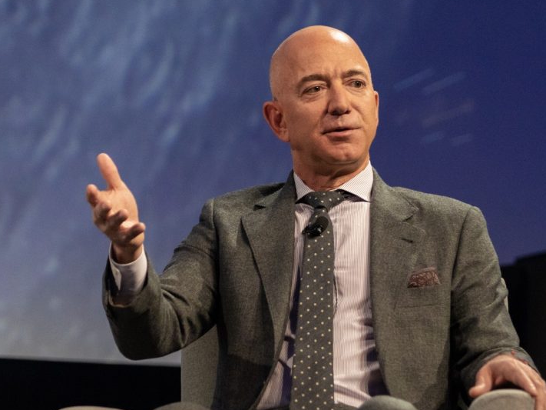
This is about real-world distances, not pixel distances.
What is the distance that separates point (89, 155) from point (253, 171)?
788mm

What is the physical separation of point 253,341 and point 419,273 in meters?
0.35

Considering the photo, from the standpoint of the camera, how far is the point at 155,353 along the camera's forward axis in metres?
3.76

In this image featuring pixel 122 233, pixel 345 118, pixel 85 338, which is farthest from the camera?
pixel 85 338

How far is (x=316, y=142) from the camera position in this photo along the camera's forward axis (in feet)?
13.7

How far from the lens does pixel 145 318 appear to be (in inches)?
142

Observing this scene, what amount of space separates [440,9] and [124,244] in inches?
211

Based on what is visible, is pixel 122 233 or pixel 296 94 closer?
pixel 122 233

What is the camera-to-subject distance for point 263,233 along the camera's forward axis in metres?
4.08

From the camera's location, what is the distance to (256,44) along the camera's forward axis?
8139 millimetres

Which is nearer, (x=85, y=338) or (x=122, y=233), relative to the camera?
(x=122, y=233)

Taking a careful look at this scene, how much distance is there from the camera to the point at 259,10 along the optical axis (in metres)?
8.18

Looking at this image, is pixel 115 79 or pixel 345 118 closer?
pixel 345 118

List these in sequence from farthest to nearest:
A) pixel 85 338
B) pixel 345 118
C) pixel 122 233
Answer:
pixel 85 338, pixel 345 118, pixel 122 233

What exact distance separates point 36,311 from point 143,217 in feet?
2.15

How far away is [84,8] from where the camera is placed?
768cm

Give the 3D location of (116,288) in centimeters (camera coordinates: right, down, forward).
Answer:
(-27, 15, 351)

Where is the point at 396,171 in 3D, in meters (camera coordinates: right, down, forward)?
(0.51, -0.14, 8.32)

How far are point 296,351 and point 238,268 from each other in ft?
1.31

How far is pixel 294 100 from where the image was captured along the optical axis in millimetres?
4271

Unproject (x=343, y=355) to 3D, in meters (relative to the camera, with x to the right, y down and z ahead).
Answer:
(0.13, 0.28, 3.77)

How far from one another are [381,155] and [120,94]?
126 centimetres

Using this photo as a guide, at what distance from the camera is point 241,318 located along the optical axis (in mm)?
3953
